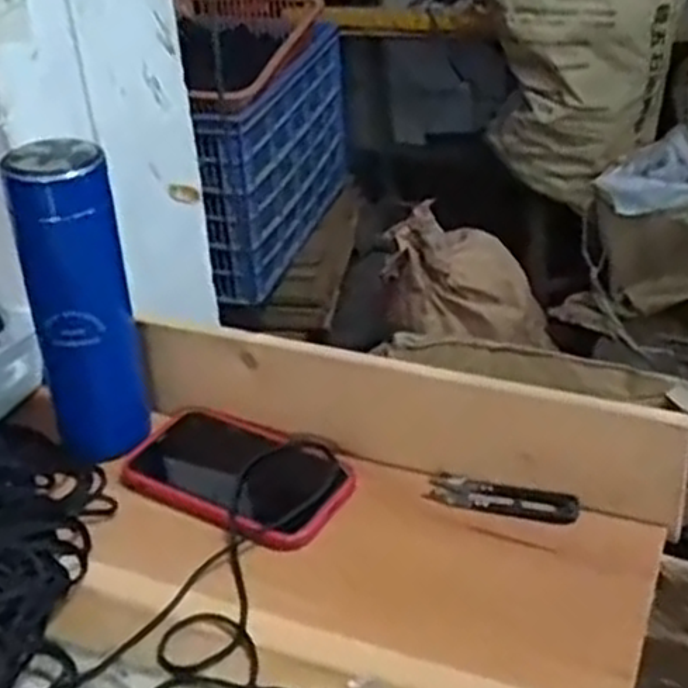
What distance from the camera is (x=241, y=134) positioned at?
1713 millimetres

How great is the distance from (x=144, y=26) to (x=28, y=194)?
256 mm

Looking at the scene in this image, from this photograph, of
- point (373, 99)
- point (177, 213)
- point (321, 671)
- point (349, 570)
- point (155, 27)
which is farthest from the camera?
point (373, 99)

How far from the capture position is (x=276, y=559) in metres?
0.610

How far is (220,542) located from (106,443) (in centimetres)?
12.3

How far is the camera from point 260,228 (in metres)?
1.835

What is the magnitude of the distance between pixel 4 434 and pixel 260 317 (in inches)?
48.33

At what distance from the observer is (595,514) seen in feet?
2.004

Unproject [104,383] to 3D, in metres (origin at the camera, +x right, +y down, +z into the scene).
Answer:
(-0.163, 0.026, 0.679)

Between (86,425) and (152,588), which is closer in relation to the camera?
(152,588)

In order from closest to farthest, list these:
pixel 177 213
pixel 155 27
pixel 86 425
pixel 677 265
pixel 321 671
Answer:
pixel 321 671
pixel 86 425
pixel 155 27
pixel 177 213
pixel 677 265

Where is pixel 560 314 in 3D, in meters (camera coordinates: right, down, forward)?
(0.461, -0.062, 1.987)

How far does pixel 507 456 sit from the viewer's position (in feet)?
2.064

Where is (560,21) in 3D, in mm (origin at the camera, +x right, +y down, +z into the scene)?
(385, -574, 1631)

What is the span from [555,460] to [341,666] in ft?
0.604

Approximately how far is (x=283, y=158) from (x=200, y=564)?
140.9cm

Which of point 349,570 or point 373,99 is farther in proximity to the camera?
point 373,99

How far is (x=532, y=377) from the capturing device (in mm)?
1340

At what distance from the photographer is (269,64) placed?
6.109 feet

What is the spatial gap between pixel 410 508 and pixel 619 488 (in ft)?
0.455

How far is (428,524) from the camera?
63.0cm

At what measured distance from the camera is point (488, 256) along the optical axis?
1800mm

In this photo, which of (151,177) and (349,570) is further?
(151,177)
